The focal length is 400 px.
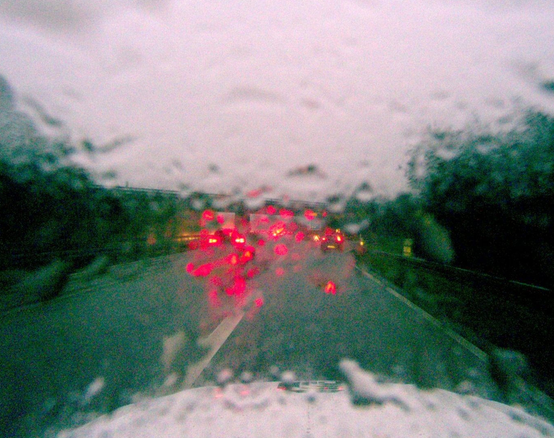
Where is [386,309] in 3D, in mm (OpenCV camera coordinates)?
(2130, 1717, 7423)

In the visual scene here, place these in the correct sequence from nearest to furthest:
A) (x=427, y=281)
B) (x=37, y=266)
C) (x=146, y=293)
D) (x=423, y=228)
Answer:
(x=146, y=293), (x=427, y=281), (x=423, y=228), (x=37, y=266)

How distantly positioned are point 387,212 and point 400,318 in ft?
21.1

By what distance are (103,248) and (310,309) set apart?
15973mm

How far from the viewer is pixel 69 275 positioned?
48.1 feet

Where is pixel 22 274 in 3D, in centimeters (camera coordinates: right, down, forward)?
(-843, 186, 1386)

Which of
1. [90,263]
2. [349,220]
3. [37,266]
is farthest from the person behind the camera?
[349,220]

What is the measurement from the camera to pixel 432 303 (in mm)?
7788

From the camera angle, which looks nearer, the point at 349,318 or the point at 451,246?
the point at 349,318

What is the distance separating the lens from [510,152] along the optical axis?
2632 cm

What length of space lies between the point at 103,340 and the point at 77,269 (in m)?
12.0

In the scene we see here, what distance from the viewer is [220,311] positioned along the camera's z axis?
25.1 feet

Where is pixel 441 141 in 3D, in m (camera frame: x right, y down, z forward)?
(10.86, -4.95, 25.26)

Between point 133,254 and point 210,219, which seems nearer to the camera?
point 210,219

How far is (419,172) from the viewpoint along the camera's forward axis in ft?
108

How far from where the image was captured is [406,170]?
33.8 meters

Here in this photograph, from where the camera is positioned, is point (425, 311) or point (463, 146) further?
point (463, 146)

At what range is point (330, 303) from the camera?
803 cm

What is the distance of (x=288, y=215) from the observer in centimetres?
7535

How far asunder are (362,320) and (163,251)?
21650 millimetres

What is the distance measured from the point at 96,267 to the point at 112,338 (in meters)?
12.9

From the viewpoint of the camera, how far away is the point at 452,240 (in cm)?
2197

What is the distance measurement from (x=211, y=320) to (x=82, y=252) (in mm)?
13530
